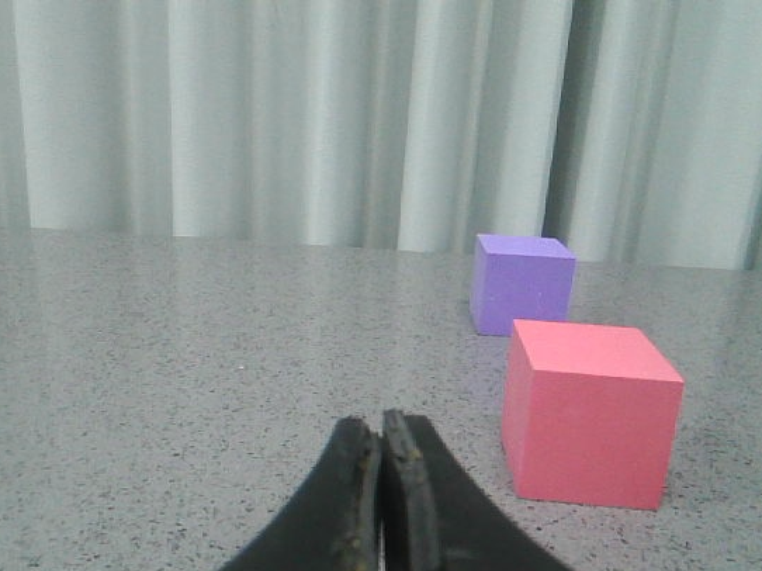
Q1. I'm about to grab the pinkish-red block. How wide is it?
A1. 78 mm.

